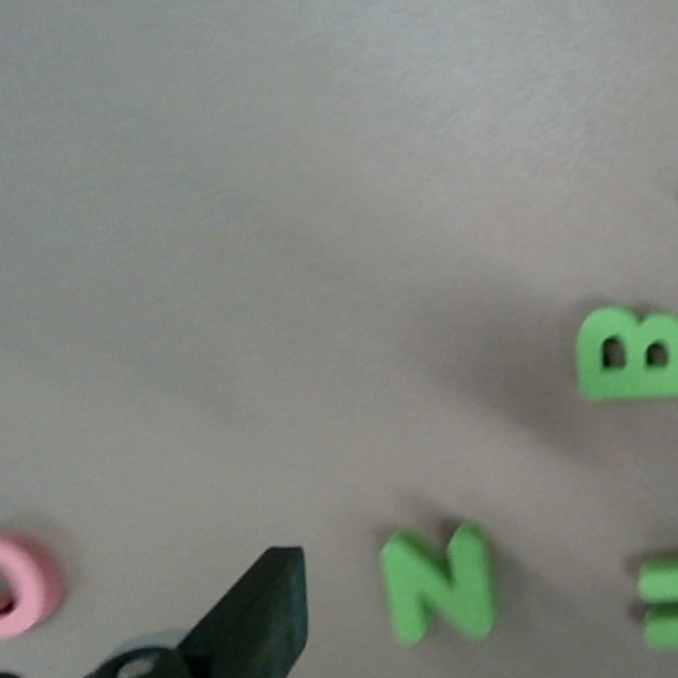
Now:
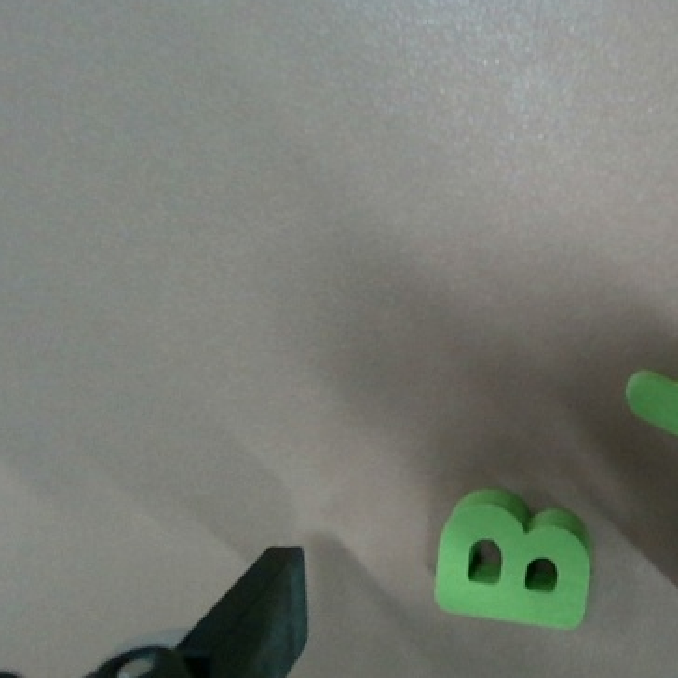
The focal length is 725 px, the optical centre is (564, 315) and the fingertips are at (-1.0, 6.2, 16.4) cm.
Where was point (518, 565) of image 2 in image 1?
[636, 350]
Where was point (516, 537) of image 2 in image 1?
[631, 329]
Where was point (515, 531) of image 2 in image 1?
[632, 325]
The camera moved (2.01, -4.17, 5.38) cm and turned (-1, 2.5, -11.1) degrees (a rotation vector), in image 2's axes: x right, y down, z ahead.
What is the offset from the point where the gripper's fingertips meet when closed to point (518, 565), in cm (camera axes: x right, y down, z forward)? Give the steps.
Match in image 1: (636, 350)
Lens distortion: small
Corrected for the turn = (636, 350) rotated by (1, -2.5, 11.1) degrees = (597, 347)
Parallax in y = 347 - 565 = -218 px
Pixels from centre = 347 - 315 = 32 px
Depth = (focal length * move down - pixels from centre * move ahead) / parallax = (725 * (-4.17) - 32 * 5.38) / (-218) = (-3023.25 - 172.16) / (-218) = -3195.41 / (-218) = 14.7 cm
Right of the camera = (x - centre x) * depth / focal length = (518 - 564) * 14.7 / 725 = -0.9 cm
Down from the camera = (y - centre y) * depth / focal length = (565 - 315) * 14.7 / 725 = 5.1 cm
From the fingertips = (right, down, depth) - fingertips = (-0.9, 5.1, 14.7) - (-1.0, 6.2, 16.4) = (0.1, -1.1, -1.7) cm
Between the fingers? maybe
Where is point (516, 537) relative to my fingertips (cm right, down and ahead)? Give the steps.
Match in image 1: (631, 329)
Lens distortion: small
Corrected for the turn = (631, 329) rotated by (1, -2.5, 11.1) degrees = (597, 326)
Parallax in y = 326 - 537 = -211 px
Pixels from centre = 326 - 315 = 11 px
Depth = (focal length * move down - pixels from centre * move ahead) / parallax = (725 * (-4.17) - 11 * 5.38) / (-211) = (-3023.25 - 59.18) / (-211) = -3082.43 / (-211) = 14.6 cm
Right of the camera = (x - centre x) * depth / focal length = (516 - 564) * 14.6 / 725 = -1.0 cm
Down from the camera = (y - centre y) * depth / focal length = (537 - 315) * 14.6 / 725 = 4.5 cm
From the fingertips = (right, down, depth) - fingertips = (-1.0, 4.5, 14.6) - (-1.0, 6.2, 16.4) = (0.0, -1.7, -1.8) cm
Between the fingers? no
